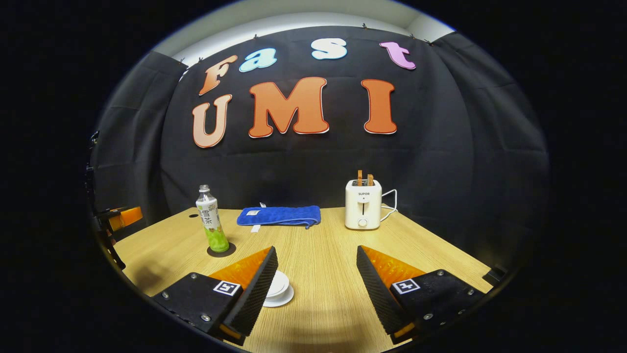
the surface at (431, 218) depth from viewpoint: 633mm
nearer the camera, the surface at (262, 245) or the surface at (257, 77): the surface at (262, 245)
farther item, the surface at (314, 286) vs the surface at (243, 163): the surface at (243, 163)
the surface at (360, 98) camera range: 670mm
Euclidean the surface at (360, 98)–the surface at (314, 286): 867mm
the surface at (427, 108) camera distance: 627mm
